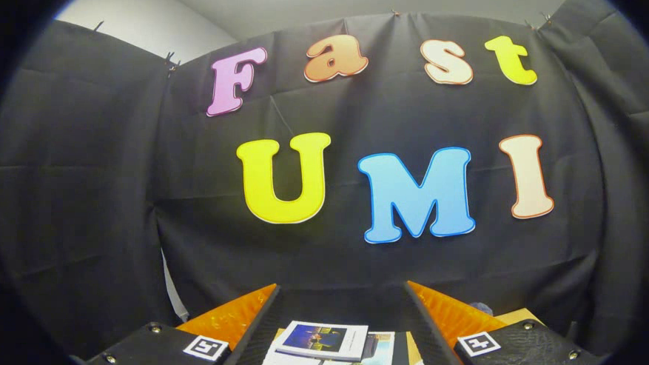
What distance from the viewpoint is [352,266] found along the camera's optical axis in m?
0.700

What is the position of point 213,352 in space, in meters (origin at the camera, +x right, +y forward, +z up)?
(-0.043, 0.061, -0.071)

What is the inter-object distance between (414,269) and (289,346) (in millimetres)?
437

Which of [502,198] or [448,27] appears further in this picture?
[448,27]

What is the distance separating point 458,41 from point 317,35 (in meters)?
0.576

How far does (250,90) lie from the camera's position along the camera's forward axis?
90.6 cm

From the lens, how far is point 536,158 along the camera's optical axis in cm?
56.3

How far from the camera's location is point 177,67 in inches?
43.16

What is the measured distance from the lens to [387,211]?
2.277 feet

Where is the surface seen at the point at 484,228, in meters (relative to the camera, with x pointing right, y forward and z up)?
(0.474, 0.601, -0.154)

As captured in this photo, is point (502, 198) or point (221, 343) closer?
point (221, 343)

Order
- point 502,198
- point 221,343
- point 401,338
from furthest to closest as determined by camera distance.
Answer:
point 502,198
point 401,338
point 221,343

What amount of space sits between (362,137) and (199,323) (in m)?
0.725

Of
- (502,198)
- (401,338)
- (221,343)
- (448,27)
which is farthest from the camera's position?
(448,27)

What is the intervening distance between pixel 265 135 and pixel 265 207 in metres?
0.297

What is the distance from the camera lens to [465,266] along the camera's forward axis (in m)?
0.600

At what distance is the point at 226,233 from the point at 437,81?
96.9 cm

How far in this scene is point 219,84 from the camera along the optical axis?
960mm

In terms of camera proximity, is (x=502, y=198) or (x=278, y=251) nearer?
(x=502, y=198)

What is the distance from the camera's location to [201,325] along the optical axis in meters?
0.086

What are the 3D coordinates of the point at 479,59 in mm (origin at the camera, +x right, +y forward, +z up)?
(559, 655, 537)

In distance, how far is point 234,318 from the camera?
0.097 metres

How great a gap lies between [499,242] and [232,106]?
1.124 meters
